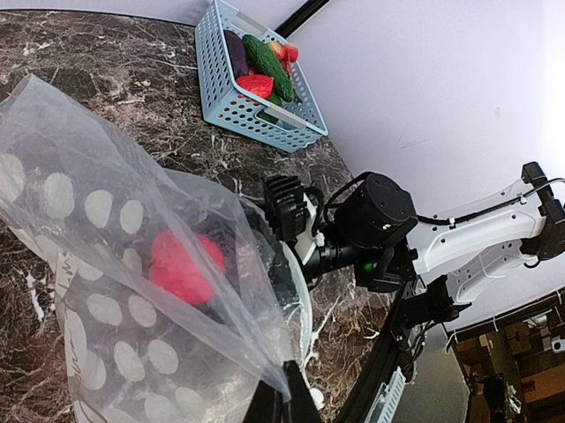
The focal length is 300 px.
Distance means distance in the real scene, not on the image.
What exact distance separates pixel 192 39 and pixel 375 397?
71.8 cm

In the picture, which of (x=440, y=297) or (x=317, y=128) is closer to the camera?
(x=317, y=128)

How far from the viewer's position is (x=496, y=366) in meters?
2.702

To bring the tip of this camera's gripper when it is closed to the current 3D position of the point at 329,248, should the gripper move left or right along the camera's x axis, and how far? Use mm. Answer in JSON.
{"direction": "right", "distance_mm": 54}

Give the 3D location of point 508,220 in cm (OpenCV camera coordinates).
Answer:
(27.2, 0.9, 28.1)

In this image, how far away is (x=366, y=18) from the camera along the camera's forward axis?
25.49 inches

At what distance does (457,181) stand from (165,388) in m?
0.730

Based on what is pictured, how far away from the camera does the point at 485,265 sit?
40.2 centimetres

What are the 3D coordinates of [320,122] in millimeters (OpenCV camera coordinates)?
(81, -160, 513)

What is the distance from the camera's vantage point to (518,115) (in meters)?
0.514

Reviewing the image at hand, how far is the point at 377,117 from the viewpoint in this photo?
2.350ft

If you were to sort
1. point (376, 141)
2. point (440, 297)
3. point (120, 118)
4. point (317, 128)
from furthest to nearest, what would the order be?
point (376, 141)
point (440, 297)
point (317, 128)
point (120, 118)

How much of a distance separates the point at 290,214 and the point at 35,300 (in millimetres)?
217

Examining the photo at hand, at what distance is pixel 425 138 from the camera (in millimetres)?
662

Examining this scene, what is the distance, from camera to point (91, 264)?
19.3cm

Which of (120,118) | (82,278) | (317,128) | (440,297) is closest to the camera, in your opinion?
(82,278)

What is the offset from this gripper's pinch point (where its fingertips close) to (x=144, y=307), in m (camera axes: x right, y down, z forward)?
(-0.090, 0.009, 0.091)

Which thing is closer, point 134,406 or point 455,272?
point 134,406

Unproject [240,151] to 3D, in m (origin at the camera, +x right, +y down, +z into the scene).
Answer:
(-0.052, -0.094, 0.451)

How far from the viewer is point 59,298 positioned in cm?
18.6

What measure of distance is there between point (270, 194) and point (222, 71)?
0.263m

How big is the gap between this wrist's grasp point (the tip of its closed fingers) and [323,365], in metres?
0.324

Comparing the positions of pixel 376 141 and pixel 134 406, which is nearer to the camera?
pixel 134 406

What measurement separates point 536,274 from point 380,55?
70.2 cm

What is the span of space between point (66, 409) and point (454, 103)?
33.02 inches

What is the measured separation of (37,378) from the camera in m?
0.156

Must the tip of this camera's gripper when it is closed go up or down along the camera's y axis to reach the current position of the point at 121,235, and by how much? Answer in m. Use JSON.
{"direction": "up", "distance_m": 0.038}
